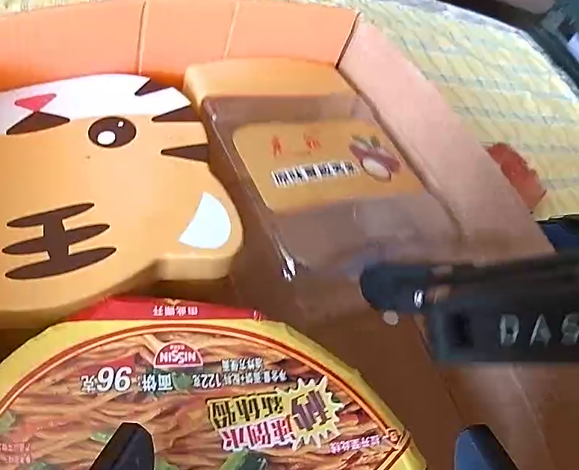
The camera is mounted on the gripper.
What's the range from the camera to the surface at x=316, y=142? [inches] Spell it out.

eight inches

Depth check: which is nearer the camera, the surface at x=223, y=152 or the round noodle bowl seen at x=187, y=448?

the round noodle bowl seen at x=187, y=448

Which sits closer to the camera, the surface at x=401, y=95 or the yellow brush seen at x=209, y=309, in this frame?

no yellow brush visible

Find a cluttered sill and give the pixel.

can't see any cluttered sill

